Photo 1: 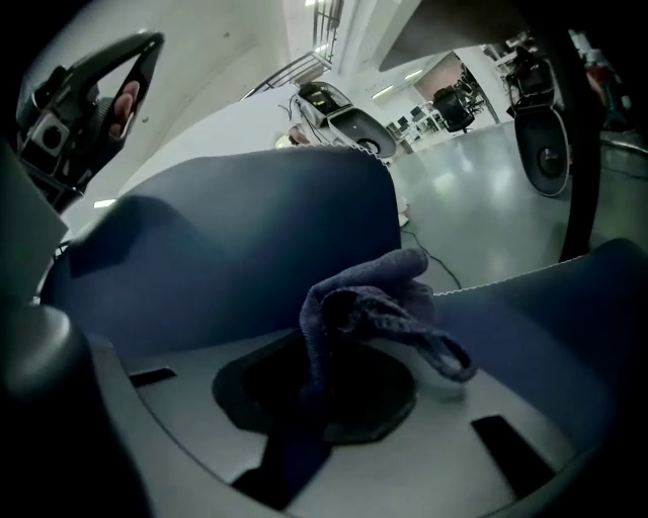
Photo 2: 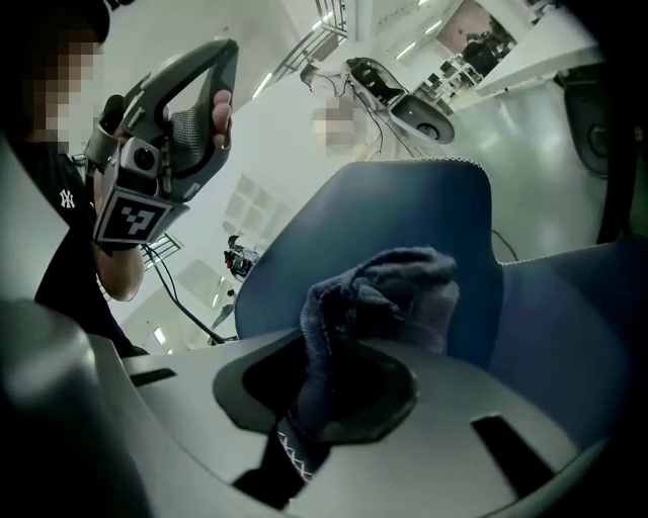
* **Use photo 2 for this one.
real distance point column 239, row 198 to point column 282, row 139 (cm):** 98.3
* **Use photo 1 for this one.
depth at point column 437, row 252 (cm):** 81.1
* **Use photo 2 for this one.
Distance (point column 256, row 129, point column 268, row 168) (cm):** 58.9
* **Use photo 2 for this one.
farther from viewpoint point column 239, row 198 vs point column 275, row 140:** point column 239, row 198
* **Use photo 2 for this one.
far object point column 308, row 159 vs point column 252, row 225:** point column 252, row 225
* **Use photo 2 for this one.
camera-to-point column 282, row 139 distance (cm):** 158.4
